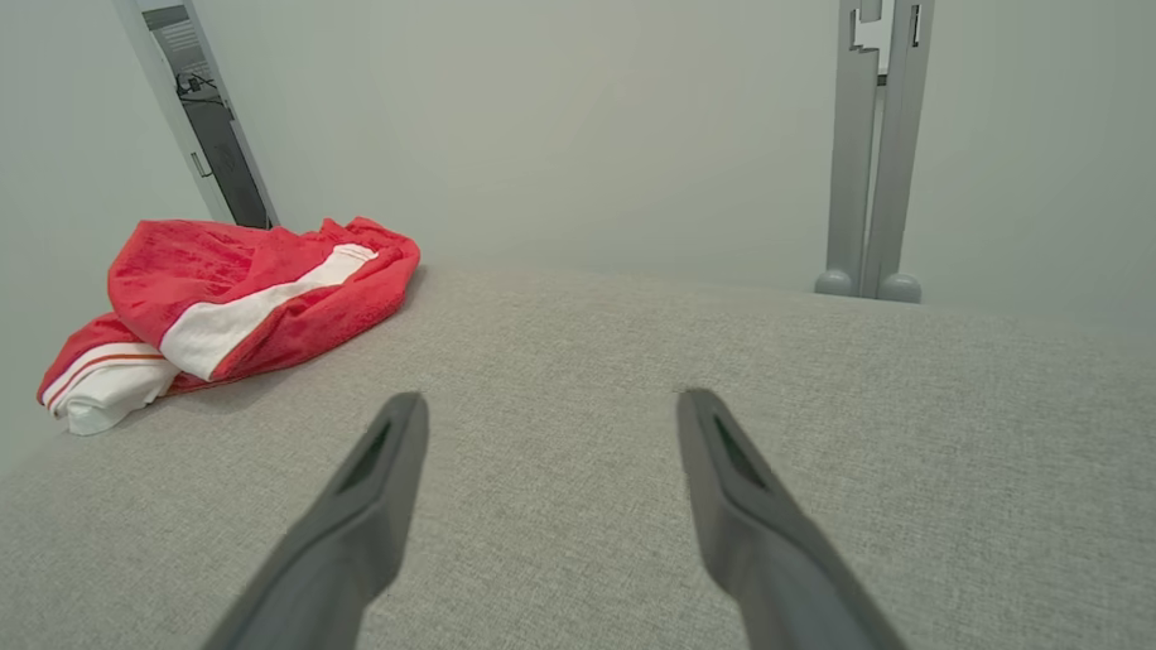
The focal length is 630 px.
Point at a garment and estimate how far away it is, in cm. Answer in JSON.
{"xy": [251, 271], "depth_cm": 50.8}
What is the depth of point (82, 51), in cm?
74.7
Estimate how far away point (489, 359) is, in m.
0.40
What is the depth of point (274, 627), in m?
0.07
